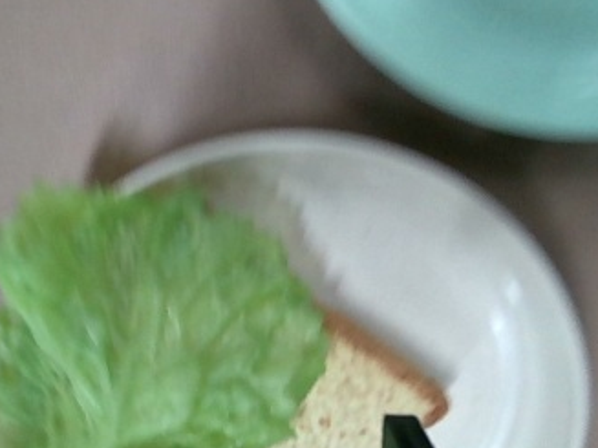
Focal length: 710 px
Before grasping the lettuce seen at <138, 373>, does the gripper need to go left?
Yep.
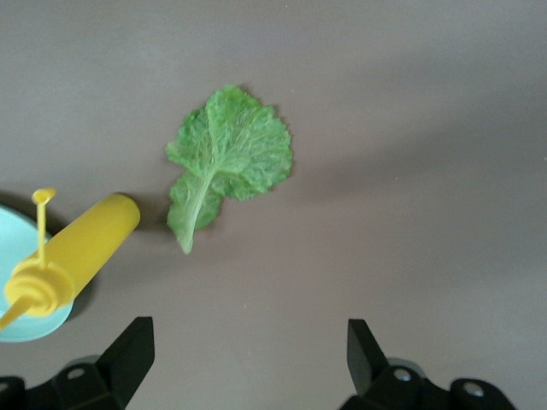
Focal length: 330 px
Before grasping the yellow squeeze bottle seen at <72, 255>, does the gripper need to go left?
Yep.
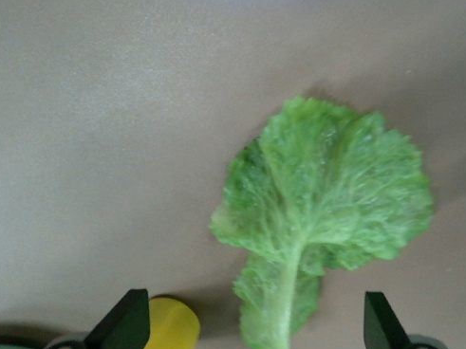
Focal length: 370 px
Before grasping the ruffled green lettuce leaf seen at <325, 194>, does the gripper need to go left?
Nope.
